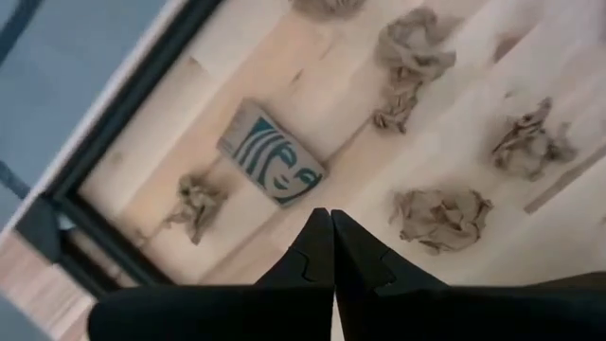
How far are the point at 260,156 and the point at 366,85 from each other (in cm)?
12.2

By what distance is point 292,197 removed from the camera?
0.304m

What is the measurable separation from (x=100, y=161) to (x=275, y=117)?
0.208 m

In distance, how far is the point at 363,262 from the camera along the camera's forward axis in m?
0.068

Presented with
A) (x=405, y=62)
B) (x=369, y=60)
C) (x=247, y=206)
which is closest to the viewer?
(x=405, y=62)

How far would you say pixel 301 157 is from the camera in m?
0.292

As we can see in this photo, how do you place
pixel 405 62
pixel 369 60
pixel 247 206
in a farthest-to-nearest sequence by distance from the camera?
pixel 247 206
pixel 369 60
pixel 405 62

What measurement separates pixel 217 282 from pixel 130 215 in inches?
4.99

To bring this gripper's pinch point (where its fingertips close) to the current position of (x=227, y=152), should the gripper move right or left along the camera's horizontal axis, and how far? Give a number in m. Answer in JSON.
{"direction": "left", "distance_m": 0.086}

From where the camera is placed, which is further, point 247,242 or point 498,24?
point 247,242

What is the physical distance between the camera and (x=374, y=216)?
31.6 cm

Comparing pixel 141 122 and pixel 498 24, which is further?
pixel 141 122

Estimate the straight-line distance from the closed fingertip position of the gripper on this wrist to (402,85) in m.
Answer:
0.200

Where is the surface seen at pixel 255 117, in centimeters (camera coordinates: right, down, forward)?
(-4.8, -5.3, 29.3)

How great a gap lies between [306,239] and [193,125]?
27.8 cm

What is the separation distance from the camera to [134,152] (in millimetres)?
336

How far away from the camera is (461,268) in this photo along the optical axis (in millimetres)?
314

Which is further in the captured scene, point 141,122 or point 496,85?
point 141,122

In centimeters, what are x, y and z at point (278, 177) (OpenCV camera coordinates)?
(-2.6, 0.4, 29.7)

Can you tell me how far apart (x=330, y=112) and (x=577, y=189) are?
9.62 inches

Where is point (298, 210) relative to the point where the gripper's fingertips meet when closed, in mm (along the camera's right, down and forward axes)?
(-17, 20, 215)

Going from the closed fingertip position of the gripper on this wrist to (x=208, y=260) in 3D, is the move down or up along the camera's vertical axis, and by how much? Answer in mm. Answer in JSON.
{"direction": "down", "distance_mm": 80}

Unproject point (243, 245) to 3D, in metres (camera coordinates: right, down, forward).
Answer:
(-0.068, 0.080, 0.339)

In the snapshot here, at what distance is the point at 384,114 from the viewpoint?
280 mm

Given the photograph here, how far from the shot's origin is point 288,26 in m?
0.293

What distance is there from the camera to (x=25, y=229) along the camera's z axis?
34.4 cm

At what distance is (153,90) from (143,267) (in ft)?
0.653
